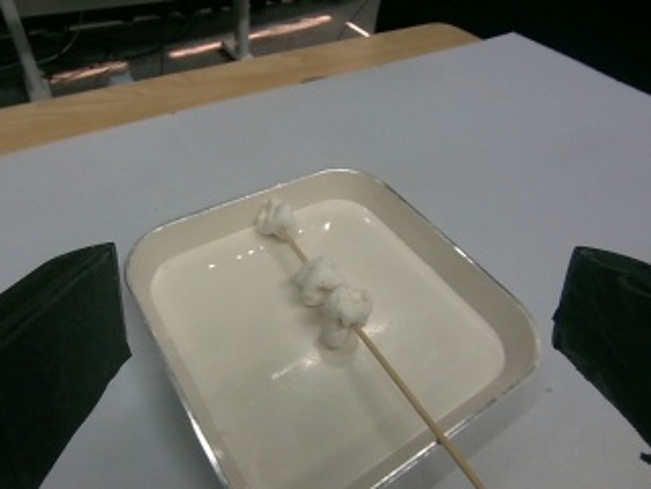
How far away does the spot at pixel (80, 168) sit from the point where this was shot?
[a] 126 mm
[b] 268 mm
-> b
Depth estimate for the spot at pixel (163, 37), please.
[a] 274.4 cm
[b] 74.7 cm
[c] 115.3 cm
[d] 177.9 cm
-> d
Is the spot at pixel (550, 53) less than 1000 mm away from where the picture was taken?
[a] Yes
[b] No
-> a
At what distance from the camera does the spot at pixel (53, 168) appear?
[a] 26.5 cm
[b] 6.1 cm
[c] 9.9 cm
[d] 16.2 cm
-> a
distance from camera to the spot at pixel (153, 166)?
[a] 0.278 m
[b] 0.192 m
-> a
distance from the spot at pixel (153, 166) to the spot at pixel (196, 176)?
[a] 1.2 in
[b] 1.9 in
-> a
